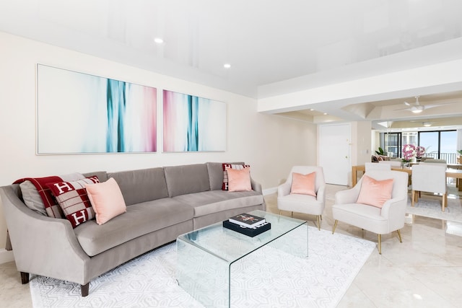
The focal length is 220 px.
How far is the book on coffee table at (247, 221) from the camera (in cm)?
222.9
